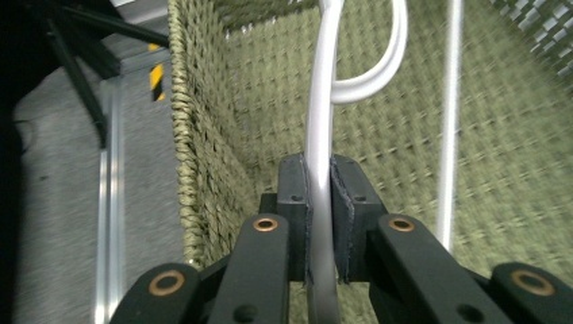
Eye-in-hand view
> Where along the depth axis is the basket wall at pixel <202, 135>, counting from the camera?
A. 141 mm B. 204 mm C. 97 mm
A
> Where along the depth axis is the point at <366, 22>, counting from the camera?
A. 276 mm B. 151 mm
A
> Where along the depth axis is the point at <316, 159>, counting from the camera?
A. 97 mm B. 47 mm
A
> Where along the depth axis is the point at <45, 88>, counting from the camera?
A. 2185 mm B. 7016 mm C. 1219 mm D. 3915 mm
C
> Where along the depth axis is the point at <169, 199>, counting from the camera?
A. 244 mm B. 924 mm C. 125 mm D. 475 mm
B
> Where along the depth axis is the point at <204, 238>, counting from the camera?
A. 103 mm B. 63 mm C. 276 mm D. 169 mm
A
